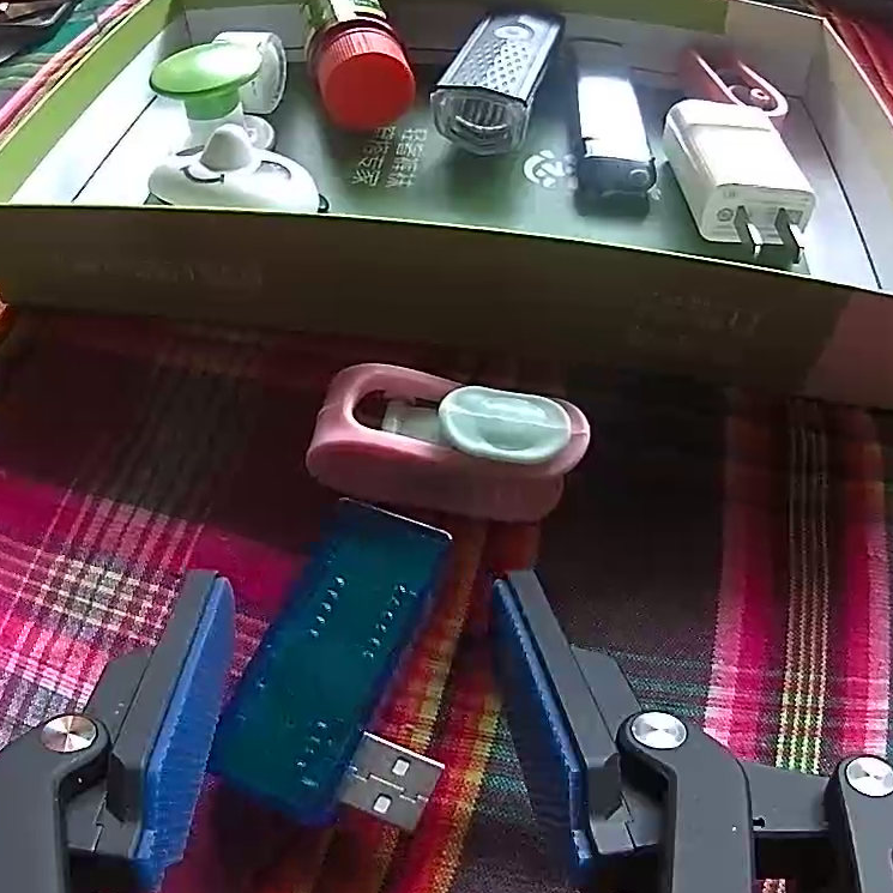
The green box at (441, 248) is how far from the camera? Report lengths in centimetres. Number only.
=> 13.9
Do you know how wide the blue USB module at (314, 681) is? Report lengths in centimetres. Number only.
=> 2.1
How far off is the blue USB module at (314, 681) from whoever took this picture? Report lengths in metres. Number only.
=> 0.111
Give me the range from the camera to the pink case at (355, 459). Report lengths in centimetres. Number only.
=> 13.0
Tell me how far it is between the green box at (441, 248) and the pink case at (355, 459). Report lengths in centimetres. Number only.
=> 4.4
